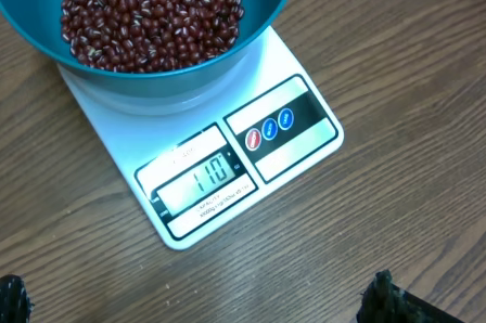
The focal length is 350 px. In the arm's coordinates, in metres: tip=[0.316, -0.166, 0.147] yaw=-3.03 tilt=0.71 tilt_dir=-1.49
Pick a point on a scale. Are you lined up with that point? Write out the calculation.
Scale: pixel (286, 162)
Spot straight below the gripper: (192, 277)
Gap right in the image ≈ 0.065 m
Gap up in the image ≈ 0.078 m
Image right, in the arm's axes = (cos(yaw), sin(yaw)) = (cos(-3.03), sin(-3.03)) = (-0.994, -0.111)
Image up, in the arm's axes = (-sin(yaw), cos(yaw)) = (0.111, -0.994)
Move = gap right × image right + gap up × image up = 0.065 × (-0.994, -0.111) + 0.078 × (0.111, -0.994) = (-0.056, -0.085) m
Goal = tip + move = (0.316, -0.166) + (-0.056, -0.085) = (0.260, -0.251) m
Length of the move = √((-0.056)² + (-0.085)²) = 0.102 m
Lined up (within 0.02 m)? 0.102 ≥ 0.02, so no
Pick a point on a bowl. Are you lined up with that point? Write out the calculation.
Bowl: pixel (265, 25)
Spot straight below the gripper: (192, 277)
Gap right in the image ≈ 0.033 m
Gap up in the image ≈ 0.121 m
Image right, in the arm's axes = (cos(yaw), sin(yaw)) = (cos(-3.03), sin(-3.03)) = (-0.994, -0.111)
Image up, in the arm's axes = (-sin(yaw), cos(yaw)) = (0.111, -0.994)
Move = gap right × image right + gap up × image up = 0.033 × (-0.994, -0.111) + 0.121 × (0.111, -0.994) = (-0.019, -0.124) m
Goal = tip + move = (0.316, -0.166) + (-0.019, -0.124) = (0.297, -0.290) m
Length of the move = √((-0.019)² + (-0.124)²) = 0.125 m
Lined up (within 0.02 m)? 0.125 ≥ 0.02, so no
